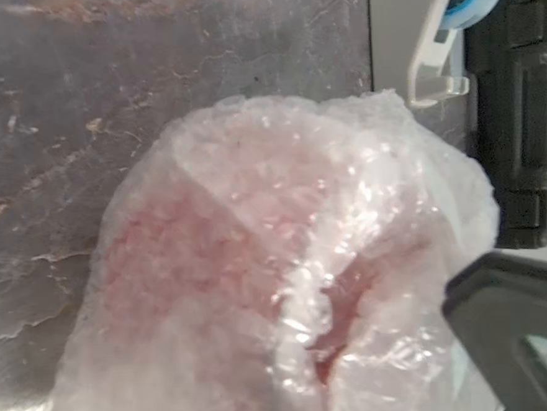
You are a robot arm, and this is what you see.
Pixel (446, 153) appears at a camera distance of 16.9 centimeters.
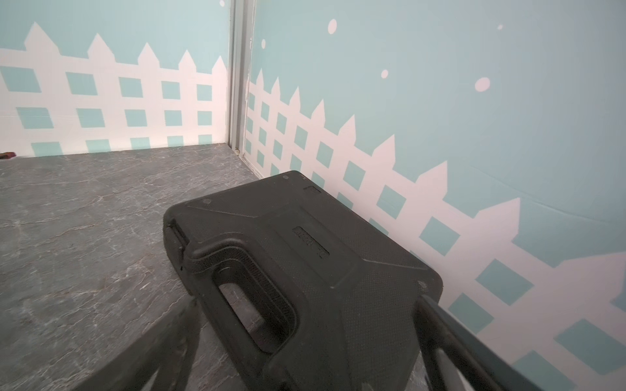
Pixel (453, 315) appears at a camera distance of 23.9 centimeters.
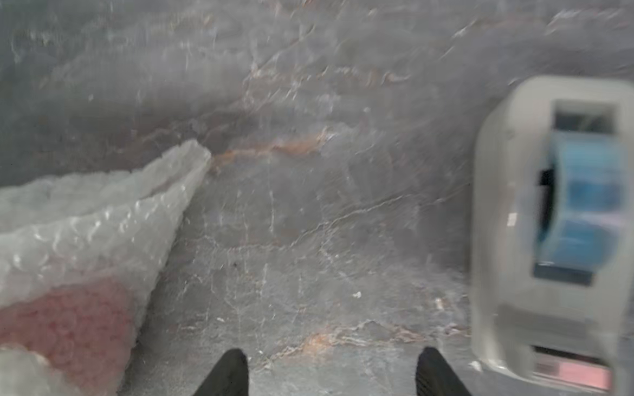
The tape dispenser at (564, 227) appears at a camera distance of 12.3 centimeters.
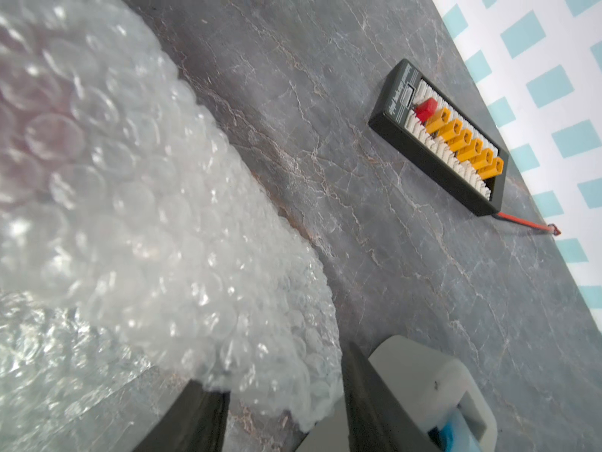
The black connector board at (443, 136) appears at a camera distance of 23.3 centimeters.
